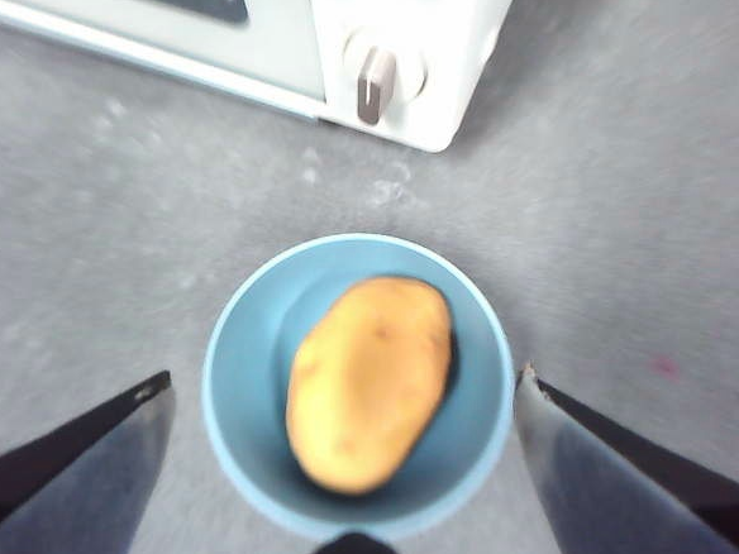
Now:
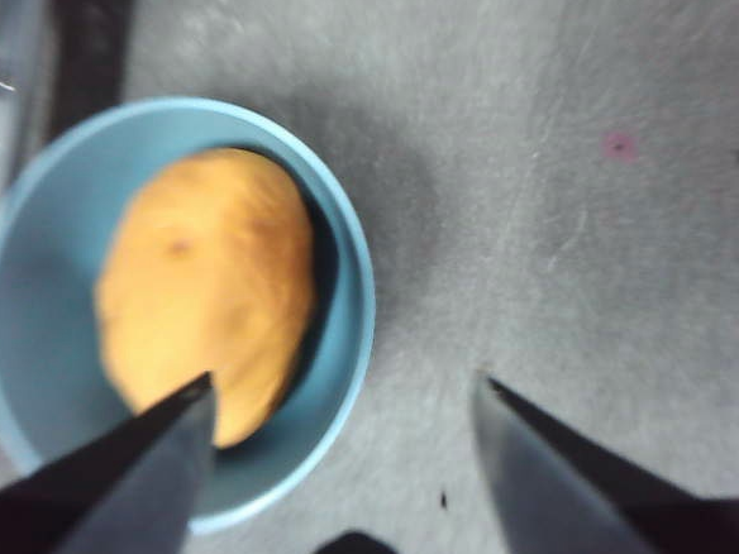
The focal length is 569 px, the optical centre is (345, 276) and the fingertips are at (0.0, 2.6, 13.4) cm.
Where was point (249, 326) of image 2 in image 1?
[411, 404]
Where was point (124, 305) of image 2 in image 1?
[326, 361]
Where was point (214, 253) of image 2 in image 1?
[406, 345]
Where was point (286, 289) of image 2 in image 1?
[438, 386]
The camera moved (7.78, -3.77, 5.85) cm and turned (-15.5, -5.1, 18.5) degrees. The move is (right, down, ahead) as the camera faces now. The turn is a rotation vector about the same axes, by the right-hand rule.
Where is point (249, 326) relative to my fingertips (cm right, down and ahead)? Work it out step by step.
In image 1: (411, 404)
Lens distortion: small
Corrected for the turn = (411, 404) rotated by (15.5, 5.1, -18.5) degrees = (473, 216)
Shift in x = 473 - 249 = 224 px
Pixels from centre = 473 - 345 = 128 px
Depth = (focal length · move right - pixels from centre · move ahead) / shift = (569 · 7.78 - 128 · 5.85) / 224 = (4426.82 - 748.8) / 224 = 3678.02 / 224 = 16.4 cm
Right of the camera = (x - centre x) · depth / focal length = (249 - 345) · 16.4 / 569 = -2.8 cm
Down from the camera = (y - centre y) · depth / focal length = (326 - 276) · 16.4 / 569 = 1.4 cm
Offset = (right, down, depth) - fingertips = (-2.8, 1.4, 16.4) - (0.0, 2.6, 13.4) = (-2.8, -1.2, 3.0) cm
Between the fingers? no
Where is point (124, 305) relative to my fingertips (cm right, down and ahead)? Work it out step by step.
In image 1: (326, 361)
Lens distortion: small
Corrected for the turn = (326, 361) rotated by (15.5, 5.1, -18.5) degrees = (379, 202)
Shift in x = 379 - 124 = 255 px
Pixels from centre = 379 - 345 = 34 px
Depth = (focal length · move right - pixels from centre · move ahead) / shift = (569 · 7.78 - 34 · 5.85) / 255 = (4426.82 - 198.9) / 255 = 4227.92 / 255 = 16.6 cm
Right of the camera = (x - centre x) · depth / focal length = (124 - 345) · 16.6 / 569 = -6.4 cm
Down from the camera = (y - centre y) · depth / focal length = (305 - 276) · 16.6 / 569 = 0.8 cm
Offset = (right, down, depth) - fingertips = (-6.4, 0.8, 16.6) - (0.0, 2.6, 13.4) = (-6.4, -1.8, 3.2) cm
Between the fingers? no
